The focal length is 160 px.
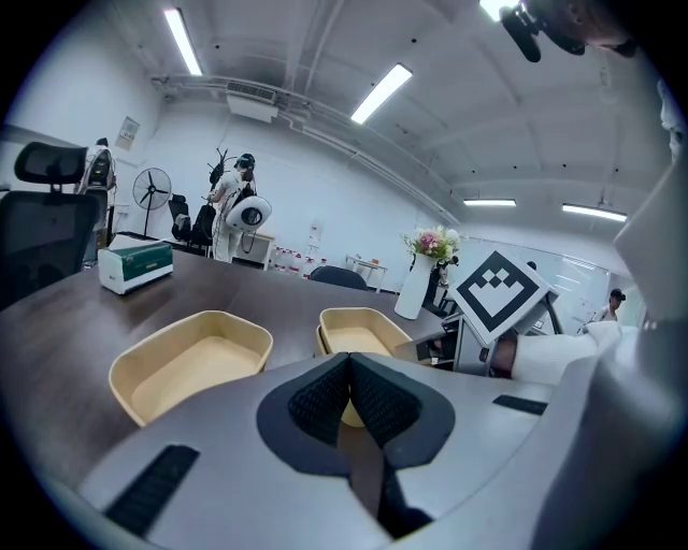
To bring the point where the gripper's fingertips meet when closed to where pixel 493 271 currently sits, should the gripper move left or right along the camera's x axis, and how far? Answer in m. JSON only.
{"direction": "right", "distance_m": 0.116}

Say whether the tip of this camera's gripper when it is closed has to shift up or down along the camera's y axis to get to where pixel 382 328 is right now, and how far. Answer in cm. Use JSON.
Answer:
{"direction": "down", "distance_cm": 4.1}

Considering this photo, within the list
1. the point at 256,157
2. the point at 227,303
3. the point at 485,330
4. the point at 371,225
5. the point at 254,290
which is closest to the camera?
the point at 485,330

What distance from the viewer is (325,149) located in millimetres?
2878

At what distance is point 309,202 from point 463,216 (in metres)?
4.46

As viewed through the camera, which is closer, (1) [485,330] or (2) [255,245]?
(1) [485,330]

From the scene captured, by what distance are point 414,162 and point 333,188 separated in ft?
7.10

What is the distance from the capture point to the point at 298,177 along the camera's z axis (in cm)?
284.1

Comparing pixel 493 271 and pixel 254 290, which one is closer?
pixel 493 271

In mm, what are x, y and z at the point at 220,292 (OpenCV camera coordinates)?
(-281, 44, 317)

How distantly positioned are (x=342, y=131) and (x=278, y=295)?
12.170 feet

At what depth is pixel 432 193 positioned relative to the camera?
383.7 centimetres

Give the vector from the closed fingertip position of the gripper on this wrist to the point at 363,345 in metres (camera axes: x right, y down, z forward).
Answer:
(0.023, 0.064, 0.140)

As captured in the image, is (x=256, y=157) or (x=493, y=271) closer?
(x=493, y=271)

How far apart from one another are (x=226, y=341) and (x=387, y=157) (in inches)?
165.18

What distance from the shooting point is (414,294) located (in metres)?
0.54

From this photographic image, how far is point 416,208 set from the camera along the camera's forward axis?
404.1 centimetres

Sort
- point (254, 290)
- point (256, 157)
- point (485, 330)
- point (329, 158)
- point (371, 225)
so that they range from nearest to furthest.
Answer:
point (485, 330)
point (254, 290)
point (256, 157)
point (329, 158)
point (371, 225)

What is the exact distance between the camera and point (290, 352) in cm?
23.1

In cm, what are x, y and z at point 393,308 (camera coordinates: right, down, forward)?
(19.5, 13.9, 61.8)

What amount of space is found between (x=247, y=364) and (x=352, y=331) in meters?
0.17

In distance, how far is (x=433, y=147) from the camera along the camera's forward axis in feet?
9.15

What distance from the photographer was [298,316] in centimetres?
34.8

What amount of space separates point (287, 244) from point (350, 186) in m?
1.83

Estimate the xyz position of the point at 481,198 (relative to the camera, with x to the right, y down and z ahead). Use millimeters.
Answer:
(3764, -2086, 3470)

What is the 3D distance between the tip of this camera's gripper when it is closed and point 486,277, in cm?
12.1

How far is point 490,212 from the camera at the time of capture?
134.92 inches
